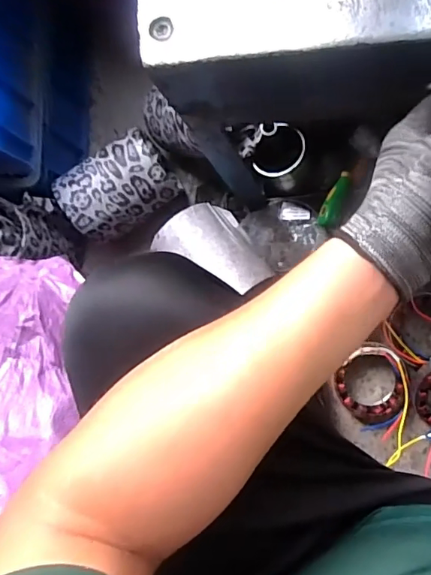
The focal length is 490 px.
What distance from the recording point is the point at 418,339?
2.451ft

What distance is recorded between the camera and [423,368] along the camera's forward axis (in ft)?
2.275

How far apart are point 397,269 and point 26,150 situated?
62.6 centimetres

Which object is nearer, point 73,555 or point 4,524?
point 73,555

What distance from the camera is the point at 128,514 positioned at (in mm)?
272

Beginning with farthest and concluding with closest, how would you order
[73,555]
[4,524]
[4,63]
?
[4,63] > [4,524] > [73,555]

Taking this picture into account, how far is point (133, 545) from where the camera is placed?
279 mm

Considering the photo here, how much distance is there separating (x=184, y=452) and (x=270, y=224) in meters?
0.551

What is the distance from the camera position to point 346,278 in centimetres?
30.0

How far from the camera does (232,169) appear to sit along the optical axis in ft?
2.074

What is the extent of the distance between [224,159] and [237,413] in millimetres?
399

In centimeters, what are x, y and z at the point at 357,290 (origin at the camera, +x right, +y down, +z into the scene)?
(9.3, 0.2, 30.0)

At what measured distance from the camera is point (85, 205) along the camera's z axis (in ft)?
2.599

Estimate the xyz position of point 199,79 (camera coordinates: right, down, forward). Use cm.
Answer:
(-0.8, -18.4, 44.2)

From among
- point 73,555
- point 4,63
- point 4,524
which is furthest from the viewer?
point 4,63

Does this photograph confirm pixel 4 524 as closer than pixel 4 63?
Yes

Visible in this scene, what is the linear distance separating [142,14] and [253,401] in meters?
0.335

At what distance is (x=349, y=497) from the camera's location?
41.5cm

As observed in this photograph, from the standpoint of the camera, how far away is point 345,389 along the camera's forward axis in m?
0.737

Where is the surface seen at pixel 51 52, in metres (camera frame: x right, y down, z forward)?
(-0.253, -0.384, 0.872)

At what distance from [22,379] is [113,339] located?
0.995ft

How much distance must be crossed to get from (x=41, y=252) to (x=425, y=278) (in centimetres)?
63.1
